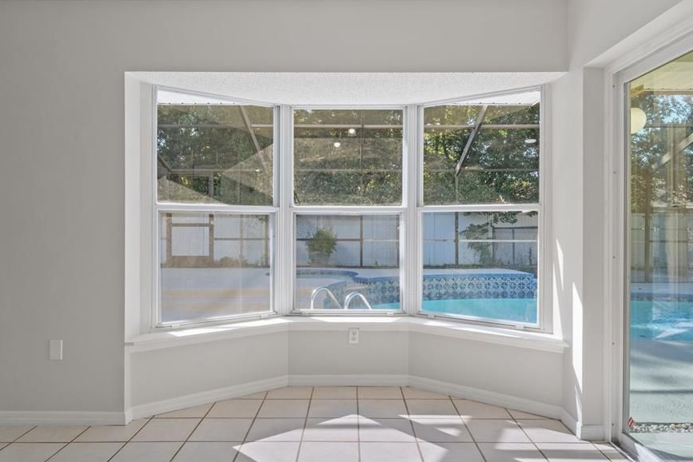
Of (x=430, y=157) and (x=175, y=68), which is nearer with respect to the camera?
(x=175, y=68)

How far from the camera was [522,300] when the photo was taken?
337 centimetres

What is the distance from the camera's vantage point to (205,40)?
3035 mm

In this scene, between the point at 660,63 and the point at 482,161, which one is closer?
the point at 660,63

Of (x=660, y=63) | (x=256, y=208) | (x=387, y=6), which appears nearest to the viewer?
(x=660, y=63)

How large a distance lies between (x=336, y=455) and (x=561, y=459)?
1164mm

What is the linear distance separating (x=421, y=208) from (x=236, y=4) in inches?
72.8

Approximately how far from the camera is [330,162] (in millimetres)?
3814

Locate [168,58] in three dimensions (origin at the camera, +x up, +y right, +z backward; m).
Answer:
(1.04, -1.08, -3.04)

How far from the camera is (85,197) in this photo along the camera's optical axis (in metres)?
3.04

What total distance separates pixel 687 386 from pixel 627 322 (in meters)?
0.49

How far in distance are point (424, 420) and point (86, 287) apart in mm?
2209

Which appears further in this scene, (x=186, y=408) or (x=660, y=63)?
(x=186, y=408)

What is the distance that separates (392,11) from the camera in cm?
304

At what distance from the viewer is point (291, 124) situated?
380cm

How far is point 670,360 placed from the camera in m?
2.31

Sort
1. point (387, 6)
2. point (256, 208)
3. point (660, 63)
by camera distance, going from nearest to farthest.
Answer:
point (660, 63) → point (387, 6) → point (256, 208)

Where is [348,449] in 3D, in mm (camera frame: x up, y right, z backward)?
(-1170, 14, -2678)

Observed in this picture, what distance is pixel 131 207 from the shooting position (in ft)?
10.2

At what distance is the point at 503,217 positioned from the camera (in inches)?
135

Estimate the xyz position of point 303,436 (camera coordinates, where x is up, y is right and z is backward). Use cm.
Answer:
(-116, -24, -283)

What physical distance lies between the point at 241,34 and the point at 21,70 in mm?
1345

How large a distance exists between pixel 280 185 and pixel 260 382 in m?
1.44
